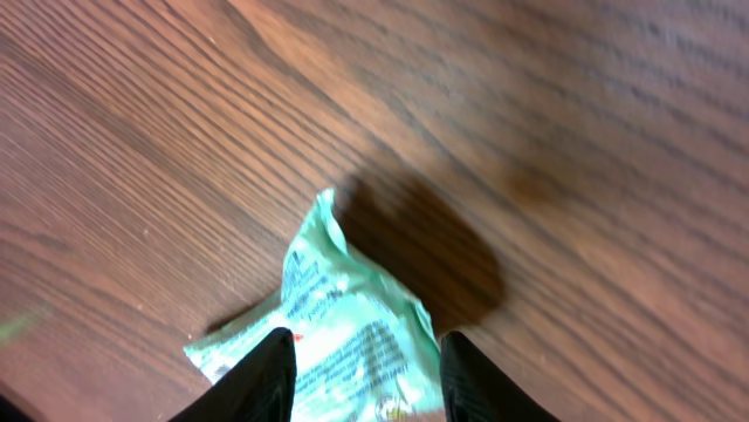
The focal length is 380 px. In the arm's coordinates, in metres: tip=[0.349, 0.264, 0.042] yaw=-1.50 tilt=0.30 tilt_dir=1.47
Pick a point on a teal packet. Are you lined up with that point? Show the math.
Teal packet: at (355, 317)
Spot straight below the gripper: (397, 287)
Offset right in the image ≈ -0.012 m
Offset up in the image ≈ -0.009 m
Image right, in the arm's axes = (cos(yaw), sin(yaw)) = (cos(-1.50), sin(-1.50)) = (0.071, -0.997)
Image up, in the arm's axes = (-sin(yaw), cos(yaw)) = (0.997, 0.071)
Move = offset right × image right + offset up × image up = -0.012 × (0.071, -0.997) + (-0.009) × (0.997, 0.071) = (-0.010, 0.011) m
Target = tip + move = (0.349, 0.264) + (-0.010, 0.011) = (0.339, 0.275) m
Length of the move = √((-0.010)² + 0.011²) = 0.015 m
Lined up (within 0.02 m)? 0.015 < 0.02, so yes
